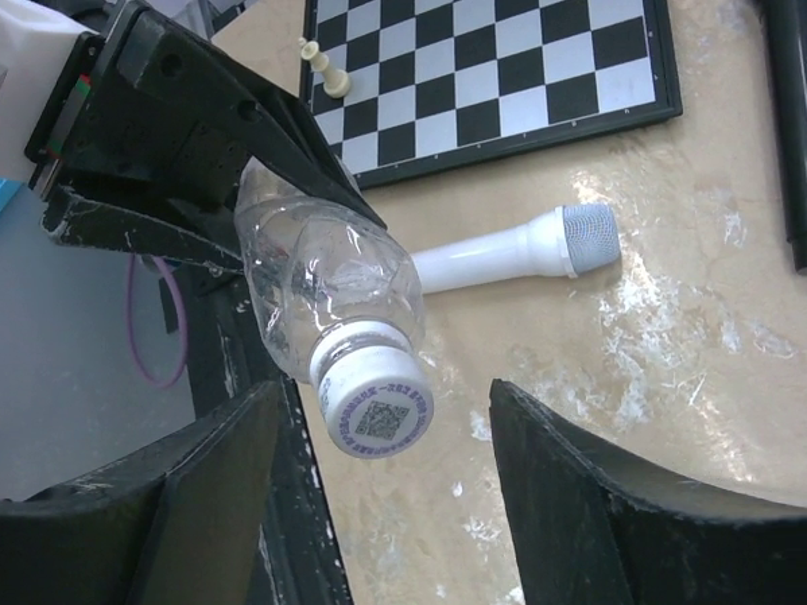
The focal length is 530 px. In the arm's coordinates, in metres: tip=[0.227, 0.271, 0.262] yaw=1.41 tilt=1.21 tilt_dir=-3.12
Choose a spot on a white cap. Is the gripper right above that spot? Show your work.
White cap: pixel (373, 391)
Where the gripper would land: (381, 392)
Offset right in the picture ≈ 0.006 m
Offset up in the picture ≈ -0.003 m
Picture right, in the arm's axes = (cos(yaw), sin(yaw)) = (cos(1.41), sin(1.41)) = (0.160, 0.987)
Picture up, in the arm's axes = (-sin(yaw), cos(yaw)) = (-0.987, 0.160)
Move = offset right × picture right + offset up × picture up = 0.006 × (0.160, 0.987) + (-0.003) × (-0.987, 0.160) = (0.004, 0.005) m
Goal = tip + move = (0.227, 0.271) + (0.004, 0.005) = (0.231, 0.276) m
Length of the move = √(0.004² + 0.005²) = 0.006 m
Lined up (within 0.02 m)? 0.006 < 0.02, so yes
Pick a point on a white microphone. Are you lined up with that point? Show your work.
White microphone: pixel (569, 240)
Where the gripper would land: (381, 392)
Offset right in the picture ≈ 0.037 m
Offset up in the picture ≈ 0.126 m
Picture right, in the arm's axes = (cos(yaw), sin(yaw)) = (cos(1.41), sin(1.41)) = (0.160, 0.987)
Picture up, in the arm's axes = (-sin(yaw), cos(yaw)) = (-0.987, 0.160)
Move = offset right × picture right + offset up × picture up = 0.037 × (0.160, 0.987) + 0.126 × (-0.987, 0.160) = (-0.118, 0.057) m
Goal = tip + move = (0.227, 0.271) + (-0.118, 0.057) = (0.109, 0.328) m
Length of the move = √((-0.118)² + 0.057²) = 0.131 m
Lined up (within 0.02 m)? 0.131 ≥ 0.02, so no
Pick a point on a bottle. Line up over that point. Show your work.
Bottle: pixel (336, 287)
Where the gripper would land: (381, 392)
Offset right in the picture ≈ -0.016 m
Offset up in the picture ≈ 0.034 m
Picture right, in the arm's axes = (cos(yaw), sin(yaw)) = (cos(1.41), sin(1.41)) = (0.160, 0.987)
Picture up, in the arm's axes = (-sin(yaw), cos(yaw)) = (-0.987, 0.160)
Move = offset right × picture right + offset up × picture up = -0.016 × (0.160, 0.987) + 0.034 × (-0.987, 0.160) = (-0.036, -0.010) m
Goal = tip + move = (0.227, 0.271) + (-0.036, -0.010) = (0.191, 0.261) m
Length of the move = √((-0.036)² + (-0.010)²) = 0.037 m
Lined up before the move (within 0.02 m)? 0.037 ≥ 0.02, so no
